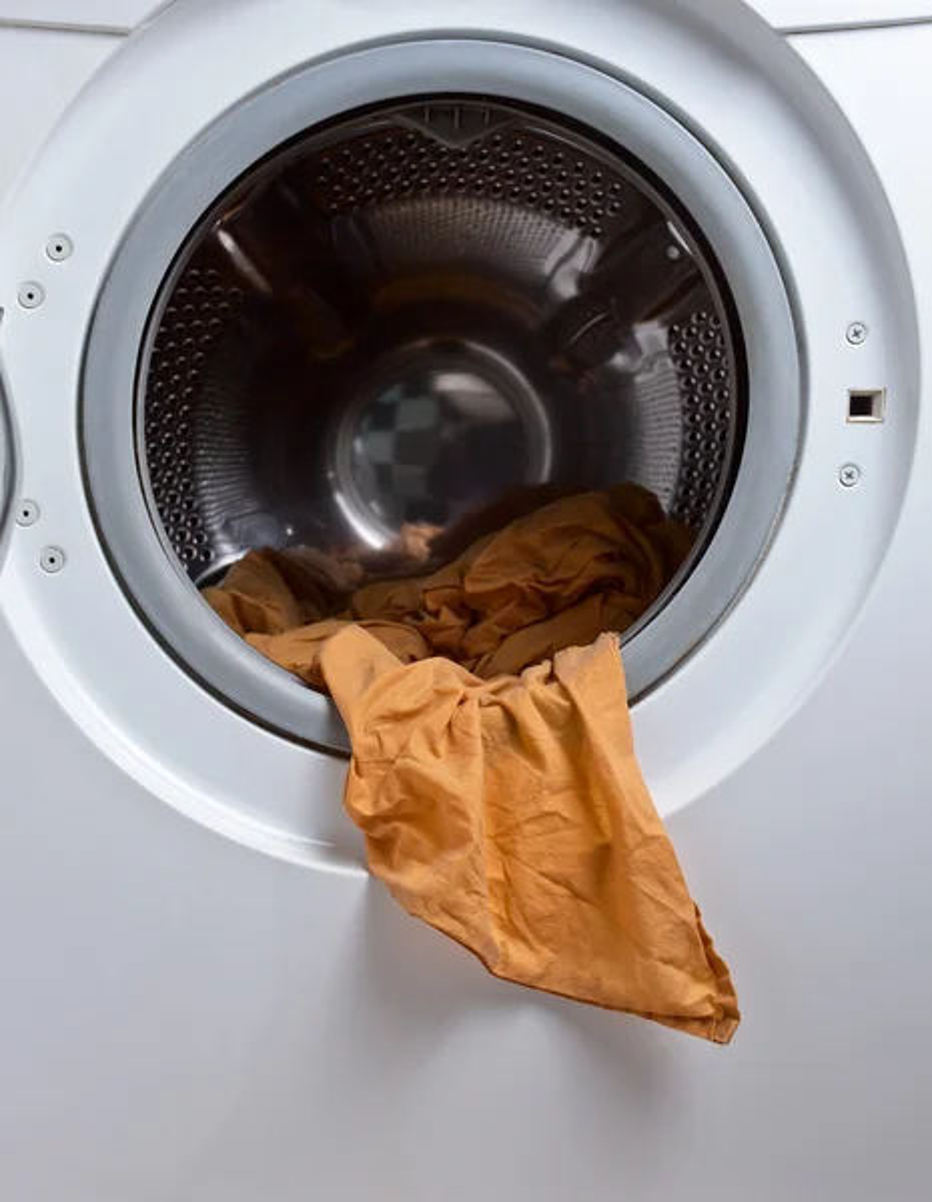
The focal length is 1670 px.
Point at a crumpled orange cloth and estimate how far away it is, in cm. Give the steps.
Position in the image: (510, 746)
Edges: (413, 577), (694, 1034)
Size in the image = √((694 − 413)² + (1034 − 577)²) = 536 px
Real size ≈ 24.0 cm
Depth = focal length × real size / size in the image = 1670 × 24.0 / 536 = 74.8 cm
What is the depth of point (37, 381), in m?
0.755
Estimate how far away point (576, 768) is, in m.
0.749
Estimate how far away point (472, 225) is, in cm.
93.4
